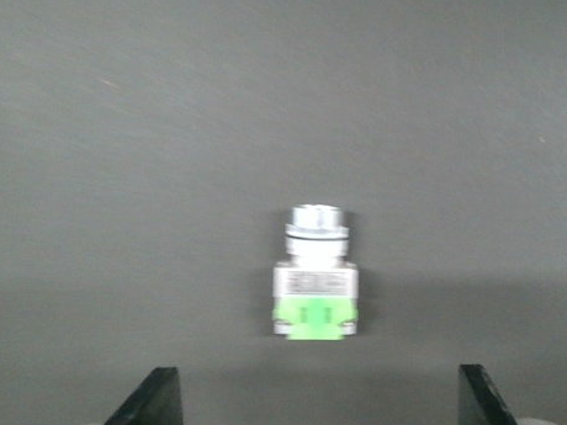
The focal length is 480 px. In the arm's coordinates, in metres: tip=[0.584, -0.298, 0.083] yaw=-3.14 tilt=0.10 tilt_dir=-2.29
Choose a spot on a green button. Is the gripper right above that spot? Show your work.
Green button: at (316, 287)
Spot straight below the gripper: (321, 343)
Offset right in the picture ≈ -0.002 m
Offset up in the picture ≈ 0.028 m
Picture right, in the arm's axes = (cos(yaw), sin(yaw)) = (cos(-3.14), sin(-3.14)) = (-1.000, -0.002)
Picture up, in the arm's axes = (-sin(yaw), cos(yaw)) = (0.002, -1.000)
Move = offset right × picture right + offset up × picture up = -0.002 × (-1.000, -0.002) + 0.028 × (0.002, -1.000) = (0.002, -0.028) m
New position = tip + move = (0.584, -0.298) + (0.002, -0.028) = (0.586, -0.326) m
Distance to move = √(0.002² + (-0.028)²) = 0.028 m
Lined up (within 0.02 m)? 0.028 ≥ 0.02, so no
